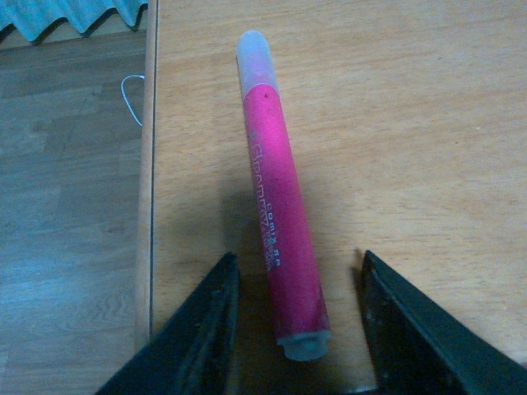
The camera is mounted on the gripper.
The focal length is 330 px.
<question>At which pixel can you see a pink marker, and how far away, in mm? (Use "NOT_FOUND" if it's out of view.)</question>
<answer>(276, 198), 107 mm</answer>
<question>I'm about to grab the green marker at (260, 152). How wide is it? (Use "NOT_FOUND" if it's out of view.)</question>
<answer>NOT_FOUND</answer>
